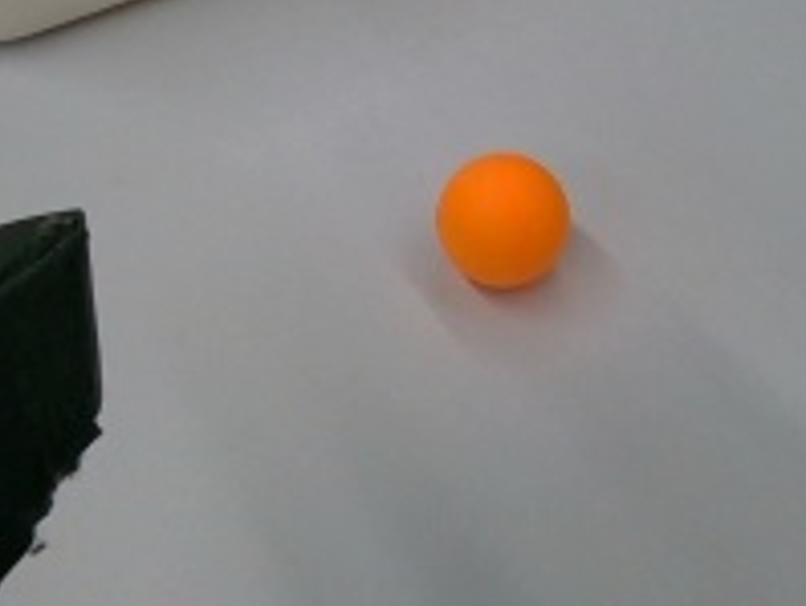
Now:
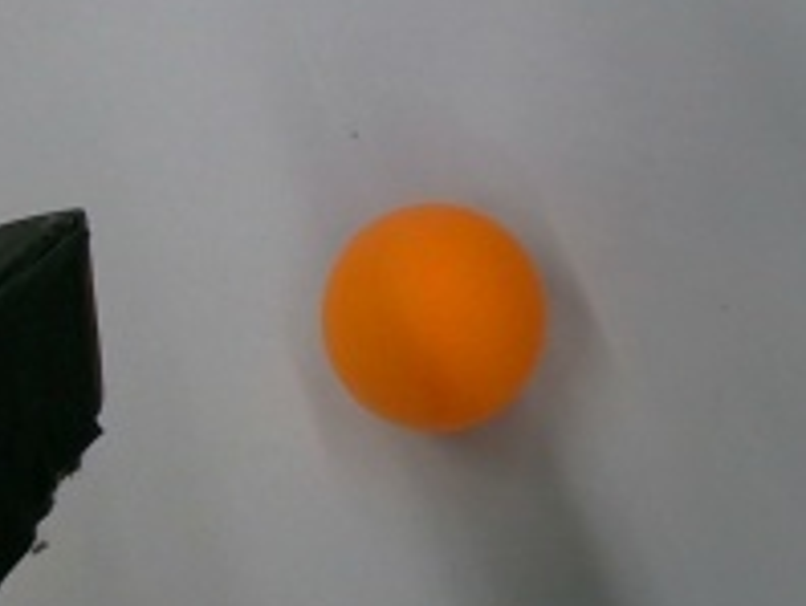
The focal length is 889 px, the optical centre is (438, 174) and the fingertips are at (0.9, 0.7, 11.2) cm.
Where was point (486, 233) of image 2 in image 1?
[532, 167]
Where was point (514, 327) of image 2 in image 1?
[548, 217]
